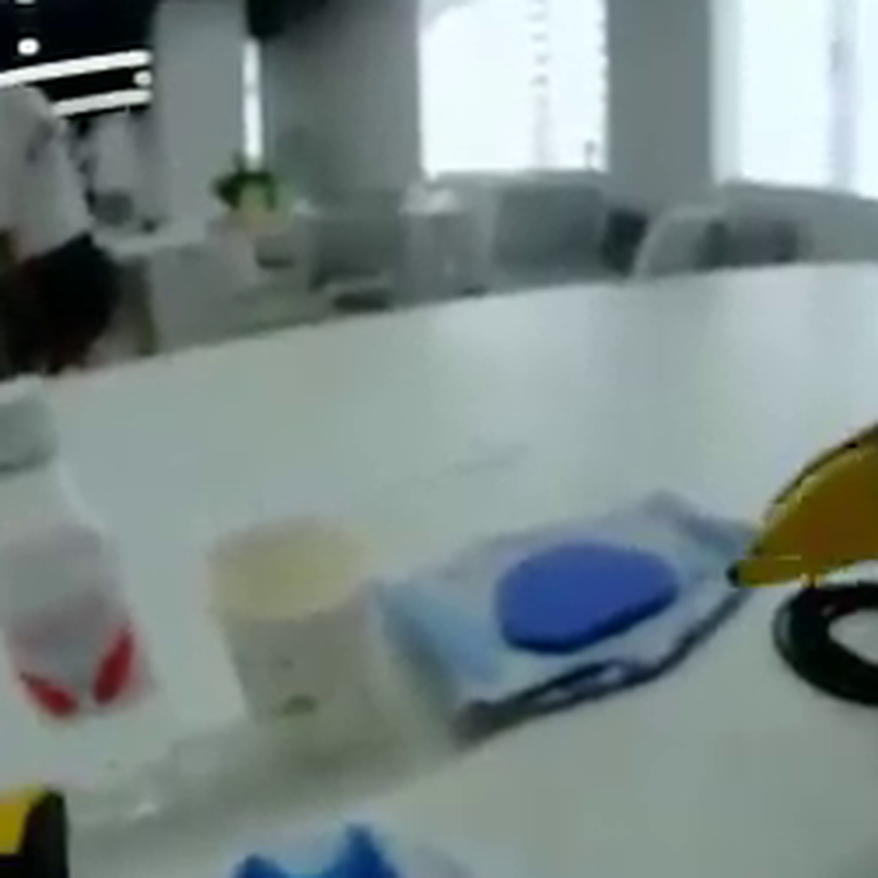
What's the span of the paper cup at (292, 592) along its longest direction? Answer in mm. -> 102
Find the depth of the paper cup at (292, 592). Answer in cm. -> 28.3
